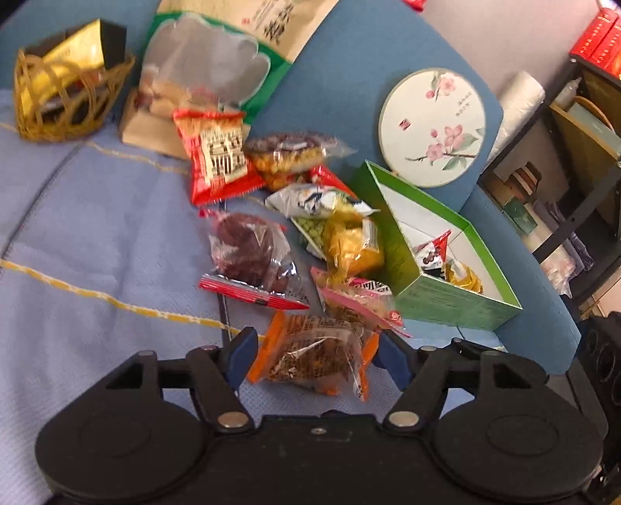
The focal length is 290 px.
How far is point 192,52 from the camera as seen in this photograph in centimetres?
20.0

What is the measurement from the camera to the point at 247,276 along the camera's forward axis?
19.1 centimetres

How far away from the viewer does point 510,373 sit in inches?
2.72

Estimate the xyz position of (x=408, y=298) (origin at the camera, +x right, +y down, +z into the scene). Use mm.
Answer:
(90, 31, 280)

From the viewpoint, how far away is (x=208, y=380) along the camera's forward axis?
75mm

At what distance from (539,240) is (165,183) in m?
0.90

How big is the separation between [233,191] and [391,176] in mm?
250

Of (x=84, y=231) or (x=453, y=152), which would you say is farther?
(x=453, y=152)

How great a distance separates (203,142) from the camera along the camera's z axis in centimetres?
22.9

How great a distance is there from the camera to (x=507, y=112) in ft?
1.54

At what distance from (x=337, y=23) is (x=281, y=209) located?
267mm

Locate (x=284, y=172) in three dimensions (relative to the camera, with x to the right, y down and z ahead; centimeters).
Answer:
(-3.5, -9.3, 27.5)

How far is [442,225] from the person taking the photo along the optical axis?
502mm

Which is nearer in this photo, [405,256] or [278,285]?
[278,285]

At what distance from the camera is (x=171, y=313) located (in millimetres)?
159

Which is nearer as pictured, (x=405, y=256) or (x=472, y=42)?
(x=405, y=256)

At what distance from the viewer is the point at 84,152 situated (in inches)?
7.21

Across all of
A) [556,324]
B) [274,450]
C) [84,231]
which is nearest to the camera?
[274,450]

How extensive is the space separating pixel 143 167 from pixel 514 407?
29.6 cm

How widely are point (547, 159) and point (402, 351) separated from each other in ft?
3.05

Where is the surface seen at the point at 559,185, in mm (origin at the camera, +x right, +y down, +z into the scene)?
(867, -294, 746)

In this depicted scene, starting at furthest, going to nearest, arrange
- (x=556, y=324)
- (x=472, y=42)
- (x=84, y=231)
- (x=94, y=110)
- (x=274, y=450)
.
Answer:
1. (x=472, y=42)
2. (x=556, y=324)
3. (x=94, y=110)
4. (x=84, y=231)
5. (x=274, y=450)

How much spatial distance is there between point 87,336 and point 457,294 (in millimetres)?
327
